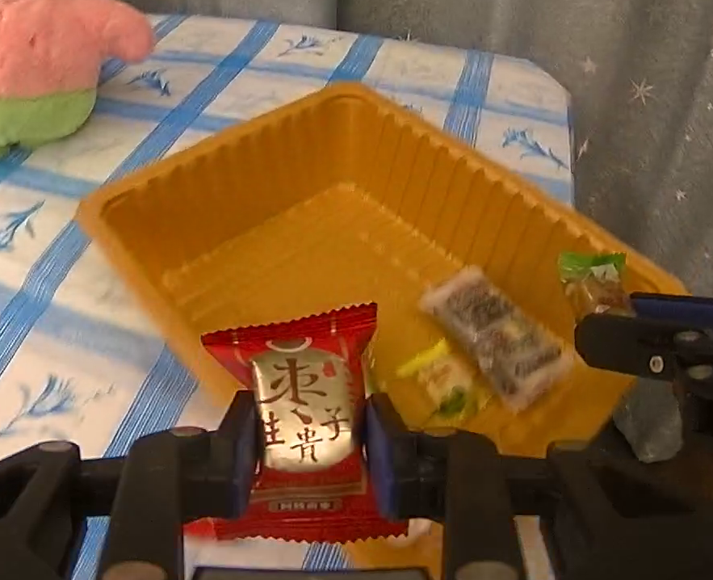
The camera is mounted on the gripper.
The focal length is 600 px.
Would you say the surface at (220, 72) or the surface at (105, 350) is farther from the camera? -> surface at (220, 72)
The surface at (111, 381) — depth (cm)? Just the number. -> 31.4
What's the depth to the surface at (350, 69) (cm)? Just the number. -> 55.2
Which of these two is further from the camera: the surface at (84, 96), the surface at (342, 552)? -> surface at (84, 96)
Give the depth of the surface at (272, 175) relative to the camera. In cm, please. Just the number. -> 38.2
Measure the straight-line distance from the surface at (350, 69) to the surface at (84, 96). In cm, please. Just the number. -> 25.1
